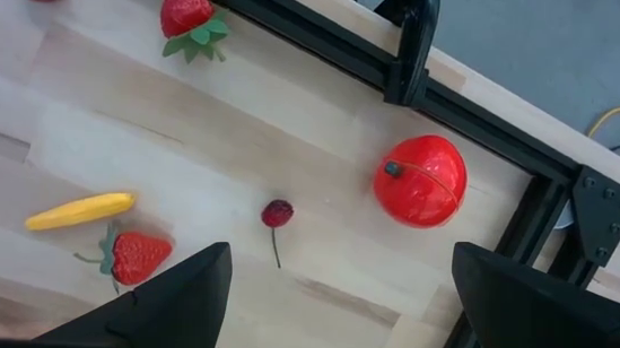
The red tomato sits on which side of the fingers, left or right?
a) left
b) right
b) right
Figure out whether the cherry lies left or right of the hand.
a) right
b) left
b) left
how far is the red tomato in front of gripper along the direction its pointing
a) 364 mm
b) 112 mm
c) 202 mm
b) 112 mm
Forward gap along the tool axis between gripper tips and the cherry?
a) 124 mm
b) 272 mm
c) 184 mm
a) 124 mm
